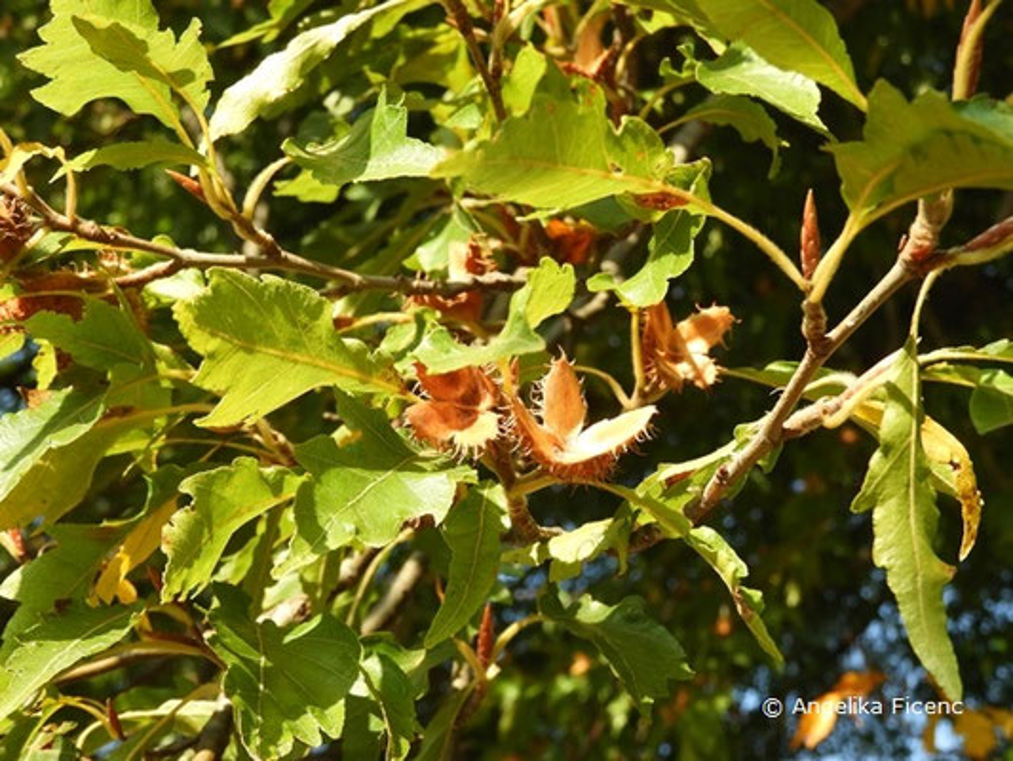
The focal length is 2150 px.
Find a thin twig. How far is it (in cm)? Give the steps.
Pixel: (823, 347)
Edge pixels: (694, 522), (949, 191)
Span in the image = sqrt((949 - 694)^2 + (522 - 191)^2) = 418 px
Actual span: about 7.9 cm
Depth = focal length * actual span / span in the image = 2150 * 7.9 / 418 = 40.6 cm
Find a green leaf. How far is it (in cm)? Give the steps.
Pixel: (909, 522)
Edge pixels: (909, 339), (947, 697)
Span in the image = sqrt((947 - 909)^2 + (697 - 339)^2) = 360 px
Actual span: about 7.0 cm
Depth = focal length * actual span / span in the image = 2150 * 7.0 / 360 = 41.8 cm
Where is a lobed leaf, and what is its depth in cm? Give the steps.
Pixel: (270, 347)
Edge pixels: (177, 320), (398, 383)
Span in the image = sqrt((398 - 177)^2 + (383 - 320)^2) = 230 px
Actual span: about 4.8 cm
Depth = focal length * actual span / span in the image = 2150 * 4.8 / 230 = 44.9 cm
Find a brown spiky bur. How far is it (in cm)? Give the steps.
Pixel: (569, 429)
Edge pixels: (510, 404), (626, 449)
Span in the image = sqrt((626 - 510)^2 + (449 - 404)^2) = 124 px
Actual span: about 2.7 cm
Depth = focal length * actual span / span in the image = 2150 * 2.7 / 124 = 46.8 cm
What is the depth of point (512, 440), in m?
0.468
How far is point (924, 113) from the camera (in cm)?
38.2
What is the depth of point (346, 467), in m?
0.455
